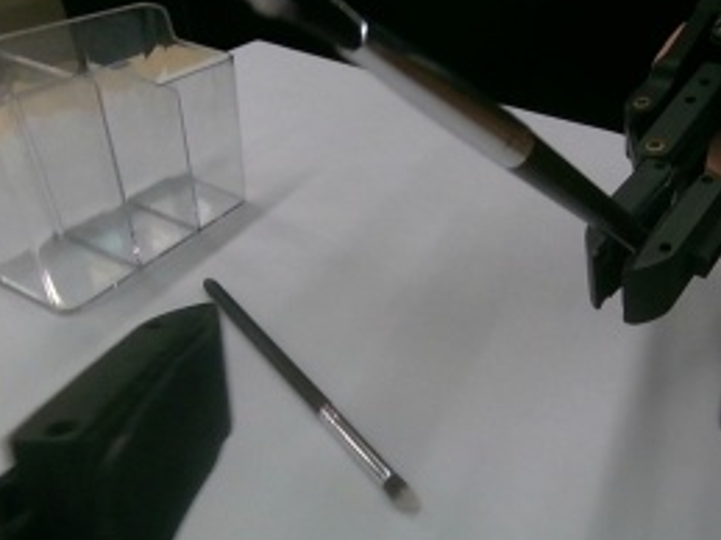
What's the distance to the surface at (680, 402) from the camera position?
Roughly 25.2 centimetres
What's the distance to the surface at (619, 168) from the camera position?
Roughly 42.4 centimetres
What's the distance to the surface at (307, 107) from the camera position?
Roughly 48.6 centimetres
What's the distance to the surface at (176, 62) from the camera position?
Roughly 33.5 centimetres
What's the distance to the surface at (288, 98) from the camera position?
Roughly 49.8 centimetres
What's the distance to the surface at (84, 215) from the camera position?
Roughly 27.3 centimetres
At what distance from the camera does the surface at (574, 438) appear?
Roughly 23.6 centimetres
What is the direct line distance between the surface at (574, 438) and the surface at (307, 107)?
Roughly 34.3 centimetres
